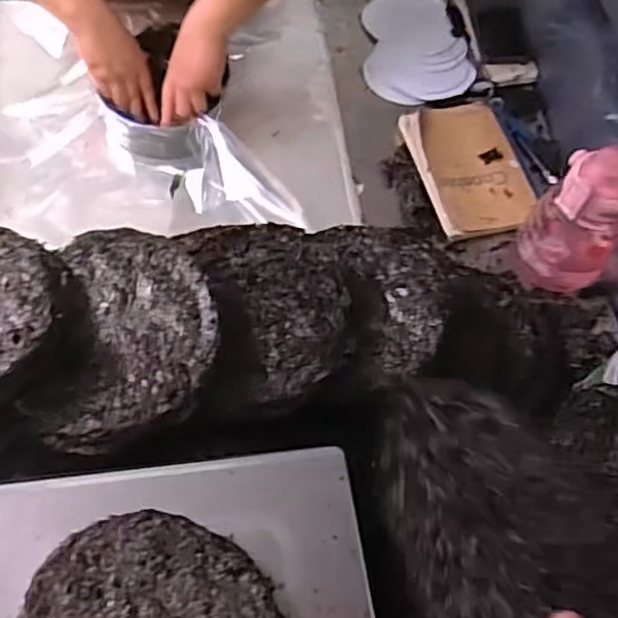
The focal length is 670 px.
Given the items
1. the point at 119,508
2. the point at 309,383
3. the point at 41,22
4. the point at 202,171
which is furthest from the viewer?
the point at 41,22

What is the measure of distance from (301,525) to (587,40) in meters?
0.751

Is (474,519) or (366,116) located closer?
(474,519)

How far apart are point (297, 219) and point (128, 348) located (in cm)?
32.6

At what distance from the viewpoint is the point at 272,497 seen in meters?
0.541

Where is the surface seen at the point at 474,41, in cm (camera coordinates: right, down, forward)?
(24.5, -39.8, 103.5)

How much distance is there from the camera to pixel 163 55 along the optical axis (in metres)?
0.907

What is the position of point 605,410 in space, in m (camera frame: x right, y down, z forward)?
(0.265, 0.092, 0.621)

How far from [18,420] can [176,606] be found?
0.229m

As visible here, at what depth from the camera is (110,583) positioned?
474mm

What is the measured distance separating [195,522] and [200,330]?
0.165 metres

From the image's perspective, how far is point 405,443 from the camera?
1.429ft

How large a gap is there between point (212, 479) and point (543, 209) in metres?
0.506

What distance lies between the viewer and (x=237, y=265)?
67.6cm

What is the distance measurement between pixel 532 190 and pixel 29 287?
2.170 ft

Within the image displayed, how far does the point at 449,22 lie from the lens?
3.433 feet

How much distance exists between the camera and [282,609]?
1.631ft

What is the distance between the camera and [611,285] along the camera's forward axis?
0.849m

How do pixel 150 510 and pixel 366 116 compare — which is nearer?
pixel 150 510

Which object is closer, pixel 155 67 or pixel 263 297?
pixel 263 297

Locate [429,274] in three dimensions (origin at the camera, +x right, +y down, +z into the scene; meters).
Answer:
(0.121, -0.034, 0.691)

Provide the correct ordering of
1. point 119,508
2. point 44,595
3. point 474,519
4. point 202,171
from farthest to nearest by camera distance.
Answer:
point 202,171
point 119,508
point 44,595
point 474,519

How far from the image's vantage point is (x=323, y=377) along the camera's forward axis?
611mm
